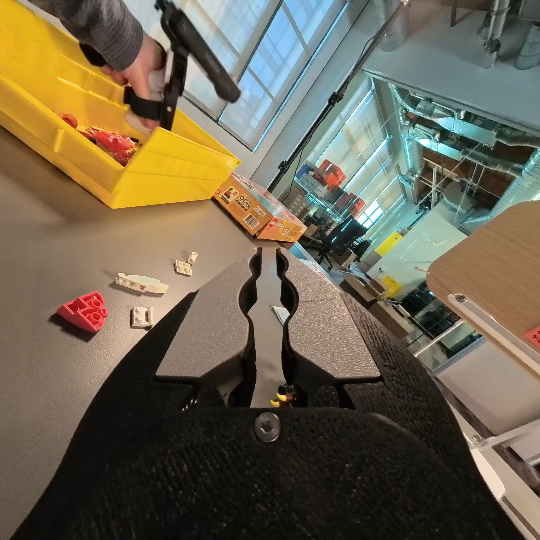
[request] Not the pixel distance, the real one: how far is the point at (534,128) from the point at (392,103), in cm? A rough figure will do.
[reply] approx. 286cm
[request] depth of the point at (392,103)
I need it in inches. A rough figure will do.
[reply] approx. 165in
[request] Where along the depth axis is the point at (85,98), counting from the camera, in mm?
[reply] approx. 333mm
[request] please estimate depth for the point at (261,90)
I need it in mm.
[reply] approx. 2952mm
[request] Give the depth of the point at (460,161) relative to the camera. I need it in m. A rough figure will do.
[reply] approx. 4.12m
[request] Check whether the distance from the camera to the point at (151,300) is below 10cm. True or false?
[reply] false
